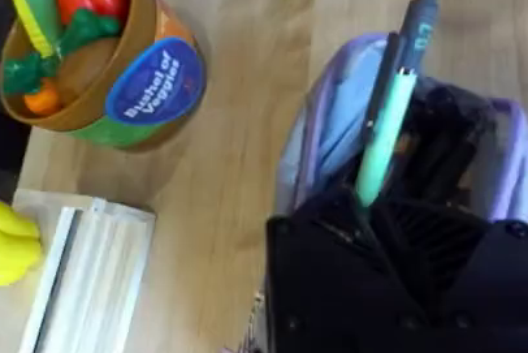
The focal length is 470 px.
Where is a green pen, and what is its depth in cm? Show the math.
Location: (389, 116)
Edges: (378, 84), (411, 95)
Apparent size = √((411 − 378)² + (95 − 84)²) = 35 px
Real size ≈ 1.3 cm
Depth = focal length × real size / apparent size = 470 × 1.3 / 35 = 17.5 cm
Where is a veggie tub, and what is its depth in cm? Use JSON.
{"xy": [103, 64], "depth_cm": 31.6}
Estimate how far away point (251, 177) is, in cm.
34.5
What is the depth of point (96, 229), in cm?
35.0
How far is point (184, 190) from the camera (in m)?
0.371
